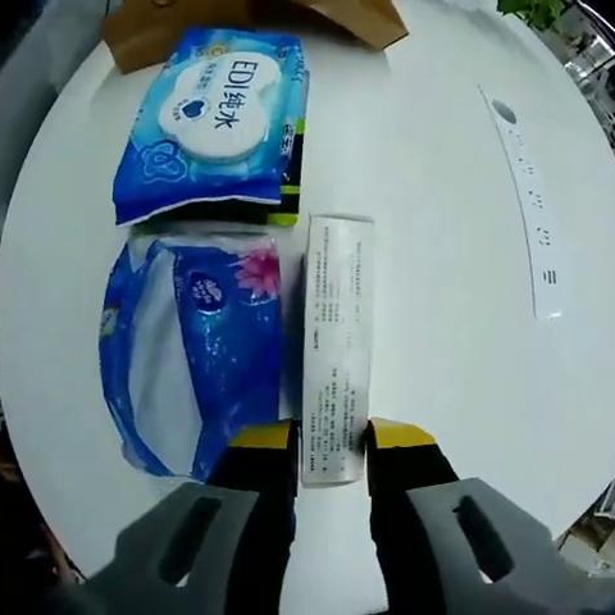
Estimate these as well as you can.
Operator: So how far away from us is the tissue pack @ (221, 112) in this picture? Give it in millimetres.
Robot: 124
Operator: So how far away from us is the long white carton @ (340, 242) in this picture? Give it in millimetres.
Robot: 109
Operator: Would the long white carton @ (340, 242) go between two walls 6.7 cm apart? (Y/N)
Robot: Y
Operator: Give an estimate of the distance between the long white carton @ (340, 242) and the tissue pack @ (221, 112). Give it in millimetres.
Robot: 116
